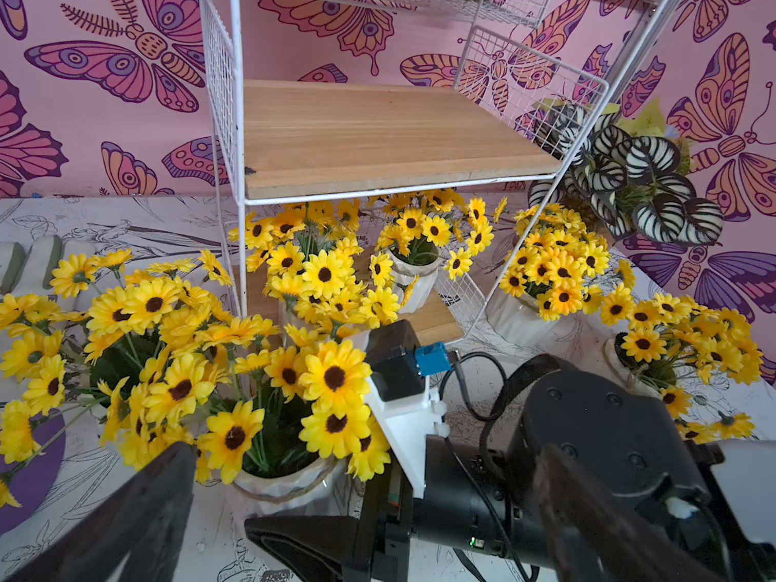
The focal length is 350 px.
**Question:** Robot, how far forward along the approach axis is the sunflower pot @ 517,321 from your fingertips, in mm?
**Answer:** Approximately 335 millimetres

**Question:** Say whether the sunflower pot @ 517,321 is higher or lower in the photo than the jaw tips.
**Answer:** Higher

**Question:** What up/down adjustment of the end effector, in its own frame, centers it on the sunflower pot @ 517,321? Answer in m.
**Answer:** Down: 0.193 metres

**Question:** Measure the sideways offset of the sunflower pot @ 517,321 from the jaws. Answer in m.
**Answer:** Right: 0.211 metres

